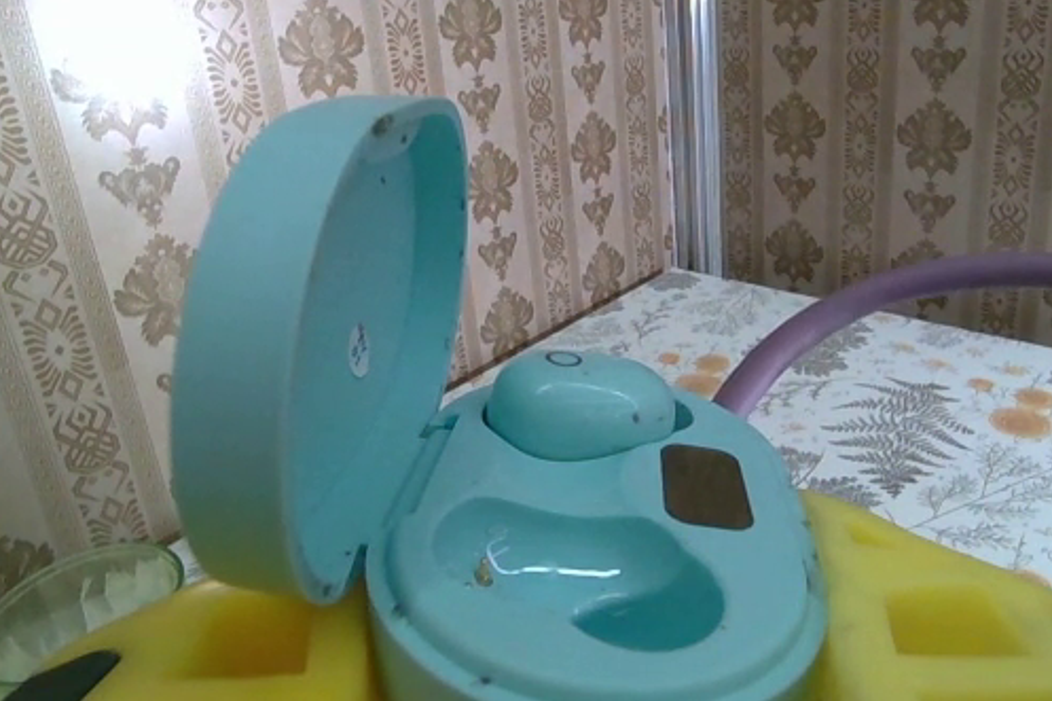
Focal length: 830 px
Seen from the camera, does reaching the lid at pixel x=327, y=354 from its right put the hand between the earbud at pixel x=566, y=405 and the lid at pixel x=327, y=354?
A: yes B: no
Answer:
A
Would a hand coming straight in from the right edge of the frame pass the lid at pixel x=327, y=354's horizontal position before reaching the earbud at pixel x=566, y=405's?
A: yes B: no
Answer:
B
